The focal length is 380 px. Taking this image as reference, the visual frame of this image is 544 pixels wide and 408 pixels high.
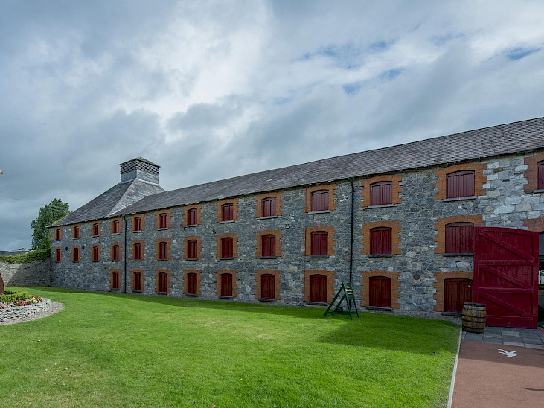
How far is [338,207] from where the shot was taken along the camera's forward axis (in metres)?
19.3

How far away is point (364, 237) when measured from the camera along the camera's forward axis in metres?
18.4

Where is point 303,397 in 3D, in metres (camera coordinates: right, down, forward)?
(0.52, 3.34, 6.58)

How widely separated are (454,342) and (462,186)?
7.33 meters

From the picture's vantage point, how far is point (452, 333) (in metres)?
12.8

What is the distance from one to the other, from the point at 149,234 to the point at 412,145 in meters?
19.5

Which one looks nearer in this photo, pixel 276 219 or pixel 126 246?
pixel 276 219

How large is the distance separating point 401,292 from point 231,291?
33.9 feet

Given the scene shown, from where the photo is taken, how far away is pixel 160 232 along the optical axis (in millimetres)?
27910

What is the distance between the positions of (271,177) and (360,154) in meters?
5.92

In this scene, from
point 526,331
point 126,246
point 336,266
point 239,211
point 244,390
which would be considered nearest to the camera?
point 244,390

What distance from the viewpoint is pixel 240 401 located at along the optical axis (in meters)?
6.39

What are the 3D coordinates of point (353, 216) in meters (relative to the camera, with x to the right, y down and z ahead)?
(3.91, 0.60, 18.79)

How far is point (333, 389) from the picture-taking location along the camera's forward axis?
6.96 m

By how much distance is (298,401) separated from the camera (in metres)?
6.45

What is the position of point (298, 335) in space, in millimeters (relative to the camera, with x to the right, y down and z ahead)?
(774, 4041, 11749)

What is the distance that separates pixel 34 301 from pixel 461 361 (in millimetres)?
16172

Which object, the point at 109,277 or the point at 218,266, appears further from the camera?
the point at 109,277

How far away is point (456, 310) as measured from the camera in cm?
1602

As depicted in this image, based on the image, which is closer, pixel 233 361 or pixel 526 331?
pixel 233 361

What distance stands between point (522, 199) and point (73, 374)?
1594 centimetres

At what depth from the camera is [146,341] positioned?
413 inches

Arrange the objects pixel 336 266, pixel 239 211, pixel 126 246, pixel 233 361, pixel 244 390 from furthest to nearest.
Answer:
pixel 126 246 > pixel 239 211 > pixel 336 266 > pixel 233 361 > pixel 244 390
